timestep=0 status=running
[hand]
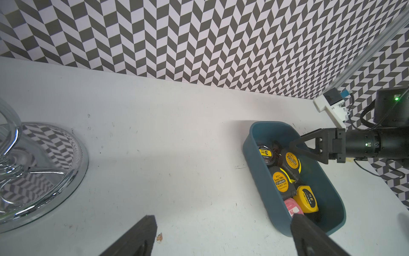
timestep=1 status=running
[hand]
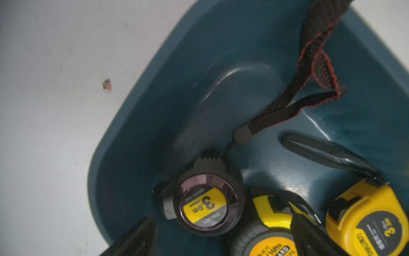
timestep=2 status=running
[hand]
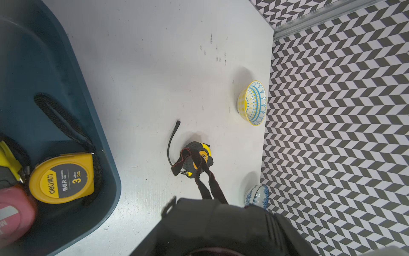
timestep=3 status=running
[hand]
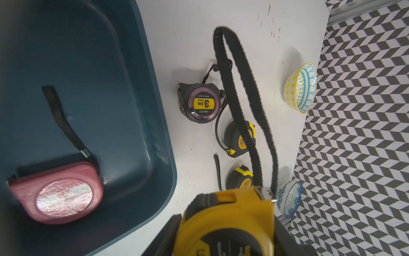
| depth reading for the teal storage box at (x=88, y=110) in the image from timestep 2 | 17 cm |
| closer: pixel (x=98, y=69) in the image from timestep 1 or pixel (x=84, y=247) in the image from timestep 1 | pixel (x=98, y=69) in the image from timestep 1 |
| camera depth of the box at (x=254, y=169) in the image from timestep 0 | 32 cm |
